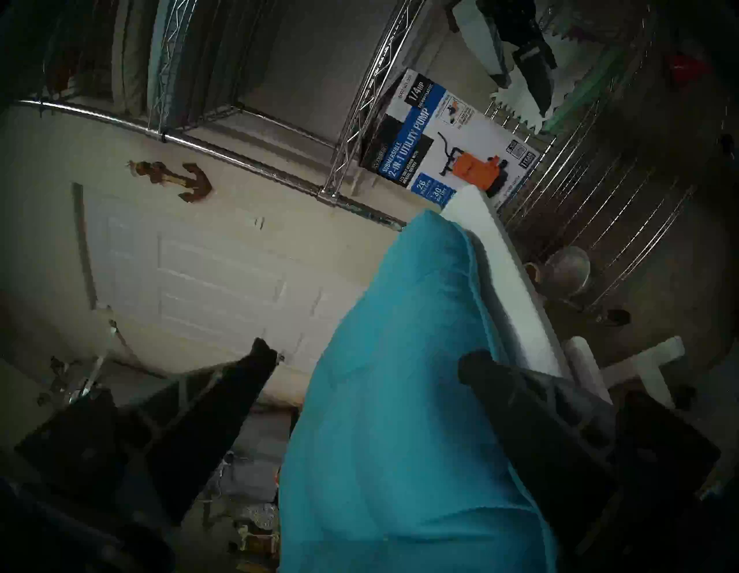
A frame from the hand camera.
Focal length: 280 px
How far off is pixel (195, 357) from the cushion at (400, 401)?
Approximately 1885 millimeters.
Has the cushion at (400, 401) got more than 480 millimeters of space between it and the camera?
Nope.
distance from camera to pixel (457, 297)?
Its depth is about 249 millimeters.
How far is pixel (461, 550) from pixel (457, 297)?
Roughly 183 millimeters.
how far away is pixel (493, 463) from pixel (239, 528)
That's roughly 1967 millimeters.
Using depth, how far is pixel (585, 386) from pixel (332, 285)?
Roughly 1218 millimeters in a straight line.
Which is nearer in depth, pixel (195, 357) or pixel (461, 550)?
Pixel (461, 550), it seems.
